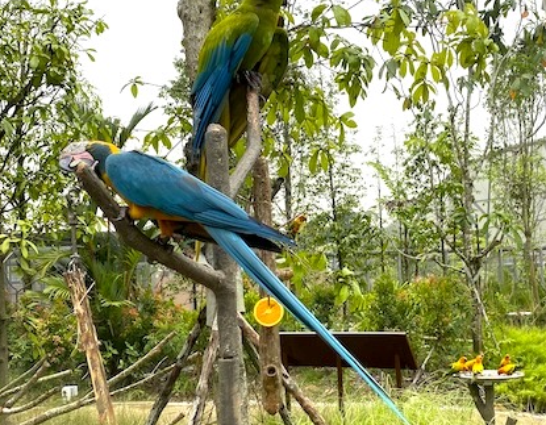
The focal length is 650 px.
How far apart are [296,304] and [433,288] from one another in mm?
6209

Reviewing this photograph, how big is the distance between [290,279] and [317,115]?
0.65m

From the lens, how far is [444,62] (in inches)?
85.6

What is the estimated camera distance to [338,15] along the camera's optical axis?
2.08m

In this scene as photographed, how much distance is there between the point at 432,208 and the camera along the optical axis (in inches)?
328

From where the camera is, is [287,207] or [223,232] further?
[287,207]

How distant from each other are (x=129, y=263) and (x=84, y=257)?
1.88ft

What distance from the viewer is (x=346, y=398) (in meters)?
5.03

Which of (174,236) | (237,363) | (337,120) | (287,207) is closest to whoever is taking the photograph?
(237,363)

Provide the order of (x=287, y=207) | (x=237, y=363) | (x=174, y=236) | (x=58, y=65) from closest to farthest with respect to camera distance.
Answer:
(x=237, y=363) → (x=174, y=236) → (x=58, y=65) → (x=287, y=207)

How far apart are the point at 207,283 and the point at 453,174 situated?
6889 mm

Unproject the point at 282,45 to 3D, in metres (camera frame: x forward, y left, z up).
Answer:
(1.59, -0.02, 0.40)

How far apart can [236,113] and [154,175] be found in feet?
1.66

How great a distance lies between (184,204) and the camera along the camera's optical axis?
108 centimetres

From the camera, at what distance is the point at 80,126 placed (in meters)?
4.98

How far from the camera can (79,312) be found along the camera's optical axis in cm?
139

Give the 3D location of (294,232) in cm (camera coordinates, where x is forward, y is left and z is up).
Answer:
(197, -7, -6)

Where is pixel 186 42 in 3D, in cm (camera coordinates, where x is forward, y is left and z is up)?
(233, 30, 59)

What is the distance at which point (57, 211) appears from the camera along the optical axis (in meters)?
4.73

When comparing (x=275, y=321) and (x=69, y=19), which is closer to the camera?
(x=275, y=321)

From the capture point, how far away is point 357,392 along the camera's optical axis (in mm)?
5616

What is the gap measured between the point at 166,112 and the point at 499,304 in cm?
668

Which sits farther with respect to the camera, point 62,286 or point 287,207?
point 287,207
